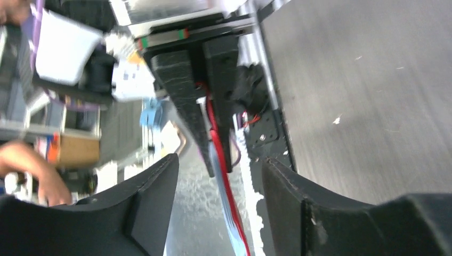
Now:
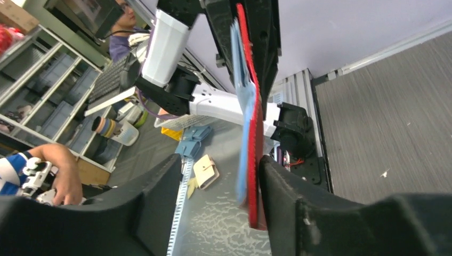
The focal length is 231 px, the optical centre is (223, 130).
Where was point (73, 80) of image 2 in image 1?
[12, 53]
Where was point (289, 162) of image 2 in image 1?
[247, 120]
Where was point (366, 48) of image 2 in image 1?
out of view
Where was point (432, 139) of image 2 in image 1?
[381, 74]
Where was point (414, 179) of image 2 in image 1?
[365, 123]
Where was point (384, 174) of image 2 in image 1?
[336, 121]
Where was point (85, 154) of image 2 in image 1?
[67, 126]
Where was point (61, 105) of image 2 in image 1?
[14, 86]
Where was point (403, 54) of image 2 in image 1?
out of view
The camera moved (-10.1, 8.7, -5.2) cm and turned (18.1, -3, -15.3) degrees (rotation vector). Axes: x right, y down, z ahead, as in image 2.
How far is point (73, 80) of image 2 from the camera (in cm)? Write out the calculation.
In image 1: (12, 53)
Lens distortion: small
Corrected for the turn = (12, 53) rotated by (-18.1, 3, 15.3) degrees = (64, 85)
Parallax in x = 64 - 73 = -9 px, too small to triangulate
Depth by eye ≈ 360.6 cm
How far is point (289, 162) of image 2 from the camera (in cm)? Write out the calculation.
In image 1: (247, 120)
Lens distortion: small
Corrected for the turn = (247, 120) rotated by (-18.1, 3, 15.3) degrees = (252, 203)
Parallax in y = 203 - 162 = 41 px
Pixels from centre = 203 - 130 = 73 px
Depth = (focal length · move down - pixels from centre · move ahead) / parallax = (231 · 8.7 - 73 · (-5.2)) / 41 = (2009.7 - (-379.6)) / 41 = 2389.3 / 41 = 58.3 cm
